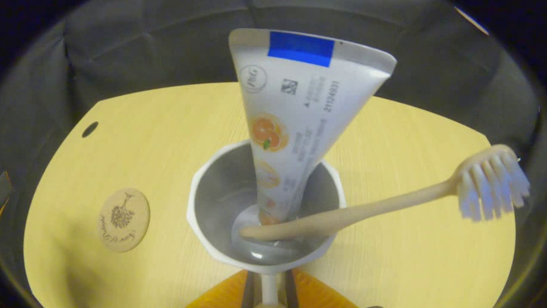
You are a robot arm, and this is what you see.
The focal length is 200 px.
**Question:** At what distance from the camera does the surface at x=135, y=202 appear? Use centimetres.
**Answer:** 18.8 centimetres

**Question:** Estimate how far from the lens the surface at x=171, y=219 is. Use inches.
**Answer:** 7.0 inches

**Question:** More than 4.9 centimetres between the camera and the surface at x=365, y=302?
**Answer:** Yes

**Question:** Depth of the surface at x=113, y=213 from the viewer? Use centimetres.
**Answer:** 17.4 centimetres

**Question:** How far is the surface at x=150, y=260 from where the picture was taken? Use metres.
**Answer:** 0.145 metres

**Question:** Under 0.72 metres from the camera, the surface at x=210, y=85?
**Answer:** Yes

